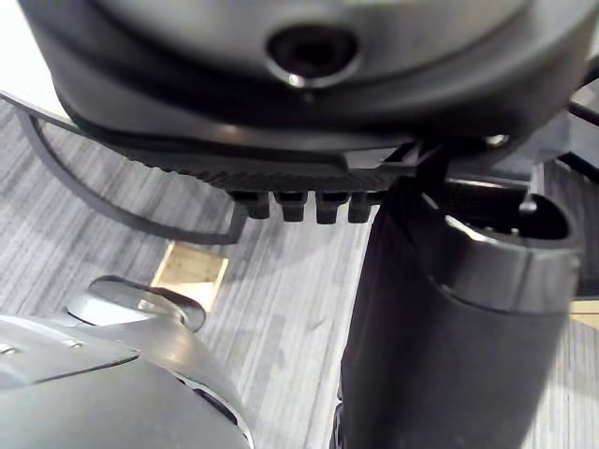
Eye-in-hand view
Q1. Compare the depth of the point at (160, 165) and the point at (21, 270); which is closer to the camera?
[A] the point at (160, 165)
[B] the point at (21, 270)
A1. [A] the point at (160, 165)

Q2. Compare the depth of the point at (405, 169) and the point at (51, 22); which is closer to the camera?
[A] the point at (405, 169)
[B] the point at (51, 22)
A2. [B] the point at (51, 22)

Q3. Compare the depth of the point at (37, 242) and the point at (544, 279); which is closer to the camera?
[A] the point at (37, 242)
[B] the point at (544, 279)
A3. [B] the point at (544, 279)

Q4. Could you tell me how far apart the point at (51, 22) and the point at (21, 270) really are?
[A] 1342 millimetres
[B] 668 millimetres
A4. [B] 668 millimetres

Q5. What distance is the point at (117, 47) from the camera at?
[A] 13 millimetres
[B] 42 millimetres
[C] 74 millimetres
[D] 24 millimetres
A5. [B] 42 millimetres

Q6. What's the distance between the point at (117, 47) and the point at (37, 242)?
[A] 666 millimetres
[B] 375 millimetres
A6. [A] 666 millimetres

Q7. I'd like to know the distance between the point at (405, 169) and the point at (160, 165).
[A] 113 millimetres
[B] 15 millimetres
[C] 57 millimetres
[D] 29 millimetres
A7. [C] 57 millimetres

